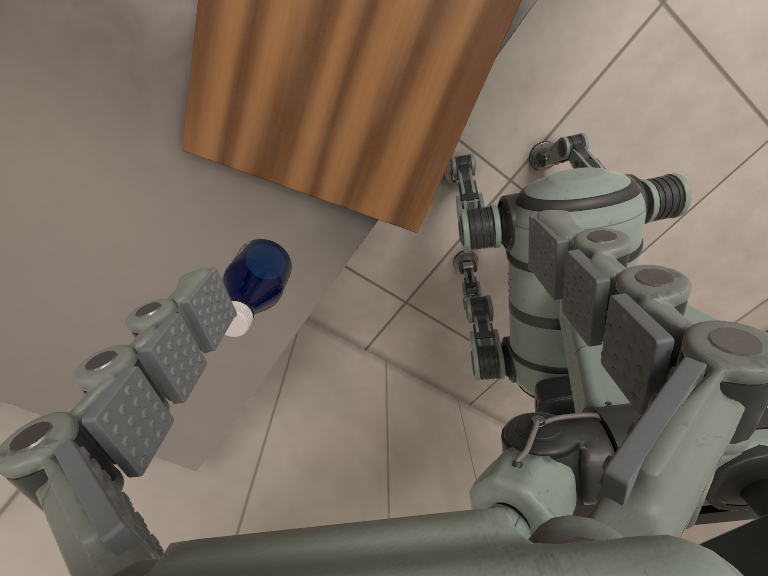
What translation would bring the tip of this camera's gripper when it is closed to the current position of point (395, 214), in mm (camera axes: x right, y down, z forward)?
(17, -73, 284)

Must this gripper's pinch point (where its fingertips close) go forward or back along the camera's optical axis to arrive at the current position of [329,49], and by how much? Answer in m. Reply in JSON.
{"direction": "forward", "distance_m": 0.204}

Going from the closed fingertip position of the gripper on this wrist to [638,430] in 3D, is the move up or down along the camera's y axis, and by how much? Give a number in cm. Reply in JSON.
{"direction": "down", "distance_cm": 3.1}

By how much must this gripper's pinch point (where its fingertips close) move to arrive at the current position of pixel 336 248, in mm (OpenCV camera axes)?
(-53, -40, 326)

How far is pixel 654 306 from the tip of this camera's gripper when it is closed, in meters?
0.090

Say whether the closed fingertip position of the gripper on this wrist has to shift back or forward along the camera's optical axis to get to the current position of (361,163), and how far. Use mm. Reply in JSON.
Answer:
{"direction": "forward", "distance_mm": 256}

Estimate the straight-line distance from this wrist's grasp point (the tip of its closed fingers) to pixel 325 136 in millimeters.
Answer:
286

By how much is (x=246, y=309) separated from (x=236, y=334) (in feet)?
0.086

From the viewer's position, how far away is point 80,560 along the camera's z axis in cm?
6.6

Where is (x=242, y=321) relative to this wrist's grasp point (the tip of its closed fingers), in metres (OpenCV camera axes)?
(-0.130, 0.040, 0.221)

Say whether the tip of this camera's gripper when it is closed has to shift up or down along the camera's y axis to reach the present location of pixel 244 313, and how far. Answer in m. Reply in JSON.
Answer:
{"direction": "down", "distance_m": 0.032}

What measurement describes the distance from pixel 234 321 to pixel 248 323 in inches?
0.50

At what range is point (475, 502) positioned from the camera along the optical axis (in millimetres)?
442

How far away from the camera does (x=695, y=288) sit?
1.563 m

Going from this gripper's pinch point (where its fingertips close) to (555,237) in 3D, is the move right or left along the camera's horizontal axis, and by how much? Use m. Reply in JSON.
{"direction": "right", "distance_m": 0.057}

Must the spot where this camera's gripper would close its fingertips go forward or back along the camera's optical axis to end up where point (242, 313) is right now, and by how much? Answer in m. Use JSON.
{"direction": "forward", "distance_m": 0.219}

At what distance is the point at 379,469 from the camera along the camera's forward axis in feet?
4.157

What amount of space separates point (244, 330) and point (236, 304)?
0.026 meters

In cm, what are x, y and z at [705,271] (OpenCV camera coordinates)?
(124.8, -6.4, 152.4)

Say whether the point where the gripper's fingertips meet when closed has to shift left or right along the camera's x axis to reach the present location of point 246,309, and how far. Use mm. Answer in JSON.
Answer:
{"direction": "left", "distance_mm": 128}
